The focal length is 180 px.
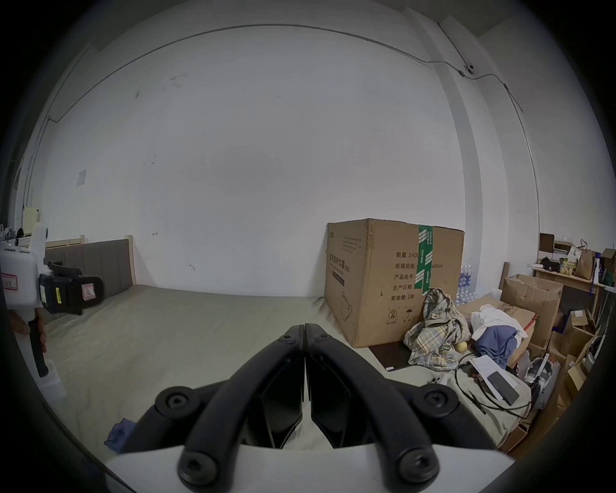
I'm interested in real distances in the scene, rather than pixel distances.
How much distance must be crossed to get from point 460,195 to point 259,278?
1923 millimetres

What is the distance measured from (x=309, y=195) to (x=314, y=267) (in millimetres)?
473

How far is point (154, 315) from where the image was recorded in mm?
657

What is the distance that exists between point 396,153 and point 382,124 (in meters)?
0.266

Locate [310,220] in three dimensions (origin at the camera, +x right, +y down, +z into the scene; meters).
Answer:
(0.013, -0.169, 1.170)

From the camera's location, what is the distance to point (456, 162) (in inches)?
50.14

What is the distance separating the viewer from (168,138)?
965mm

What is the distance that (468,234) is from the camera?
1.373 m

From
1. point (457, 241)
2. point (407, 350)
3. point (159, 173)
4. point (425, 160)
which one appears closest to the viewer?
point (407, 350)

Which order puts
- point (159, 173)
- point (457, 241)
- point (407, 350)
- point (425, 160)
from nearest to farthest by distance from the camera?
1. point (407, 350)
2. point (457, 241)
3. point (159, 173)
4. point (425, 160)

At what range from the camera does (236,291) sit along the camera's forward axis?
1.154 meters

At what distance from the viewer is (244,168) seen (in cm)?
108.2

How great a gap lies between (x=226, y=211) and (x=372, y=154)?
1092 mm

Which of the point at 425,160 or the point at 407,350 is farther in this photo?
the point at 425,160

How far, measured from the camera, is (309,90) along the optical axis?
1.063 metres

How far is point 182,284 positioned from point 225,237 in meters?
0.496

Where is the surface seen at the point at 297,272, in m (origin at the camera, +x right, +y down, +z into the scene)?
(-0.072, 0.164, 1.194)

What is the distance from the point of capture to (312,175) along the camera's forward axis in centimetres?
114.0

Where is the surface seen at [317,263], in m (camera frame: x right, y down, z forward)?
(0.064, 0.112, 1.206)

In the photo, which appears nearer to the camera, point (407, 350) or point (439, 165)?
point (407, 350)

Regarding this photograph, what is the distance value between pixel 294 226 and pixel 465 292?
1448mm

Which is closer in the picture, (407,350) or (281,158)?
(407,350)

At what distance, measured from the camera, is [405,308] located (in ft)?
2.086
